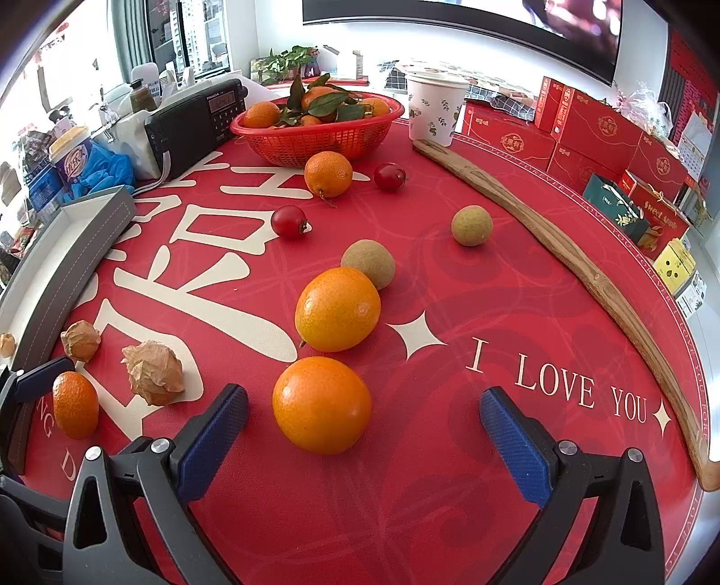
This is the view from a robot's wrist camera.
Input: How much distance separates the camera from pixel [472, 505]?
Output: Around 85 mm.
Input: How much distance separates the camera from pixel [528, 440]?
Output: Around 68 mm.
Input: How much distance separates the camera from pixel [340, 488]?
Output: Around 92 mm.
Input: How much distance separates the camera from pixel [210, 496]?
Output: Around 85 mm.
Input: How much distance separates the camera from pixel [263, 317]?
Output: Around 137 mm.
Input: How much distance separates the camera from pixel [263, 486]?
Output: Around 90 mm.
